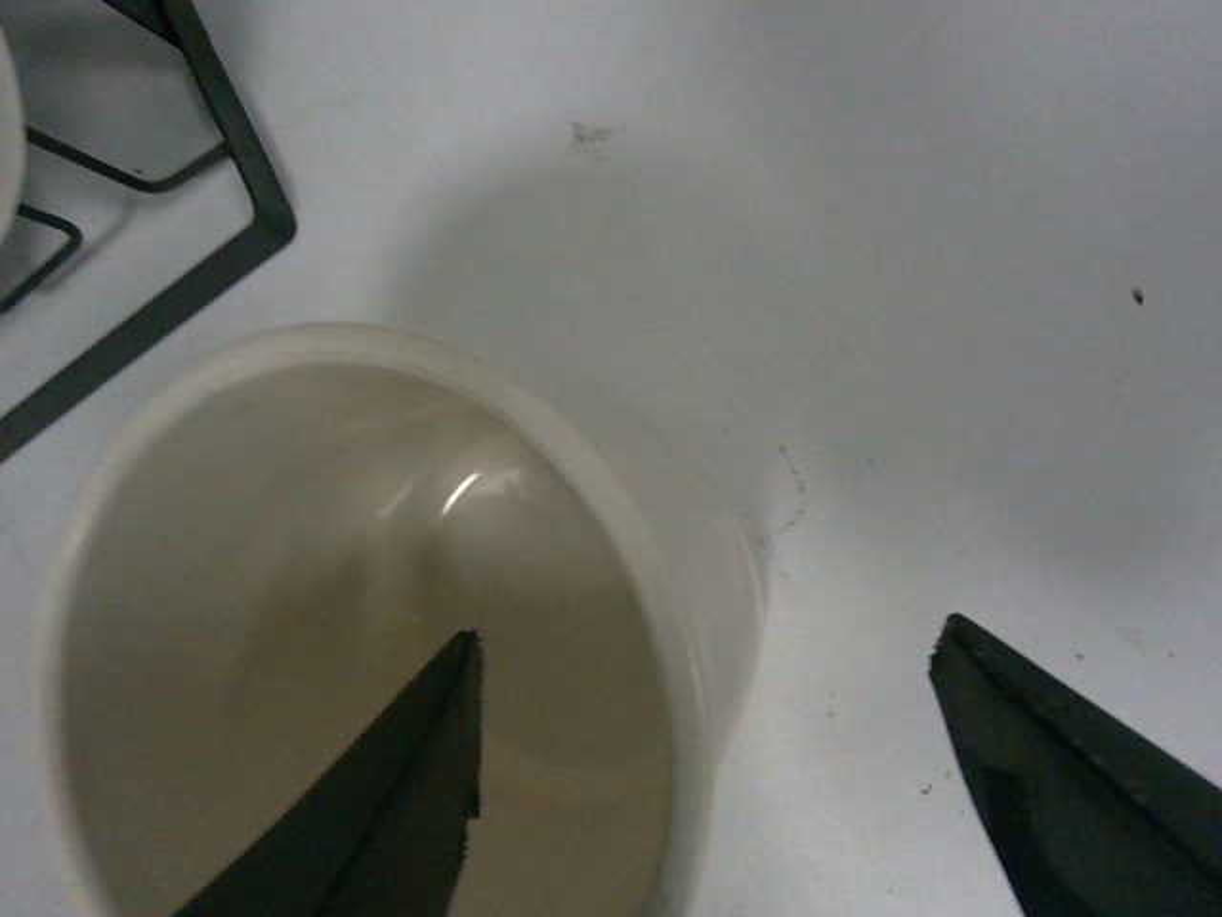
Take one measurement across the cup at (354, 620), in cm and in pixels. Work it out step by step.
True size: about 12.3 cm
Endpoints: (42, 620), (758, 620)
Size in the image = 758 - 42 = 716 px
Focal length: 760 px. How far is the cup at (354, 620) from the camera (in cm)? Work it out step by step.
Distance = focal length * true size / size in the image = 760 * 12.3 / 716 = 13.1 cm
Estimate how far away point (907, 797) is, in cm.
15.1
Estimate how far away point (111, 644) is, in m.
0.11
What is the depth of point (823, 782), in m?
0.16
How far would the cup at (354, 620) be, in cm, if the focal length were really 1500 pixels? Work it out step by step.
Distance = focal length * true size / size in the image = 1500 * 12.3 / 716 = 25.8 cm
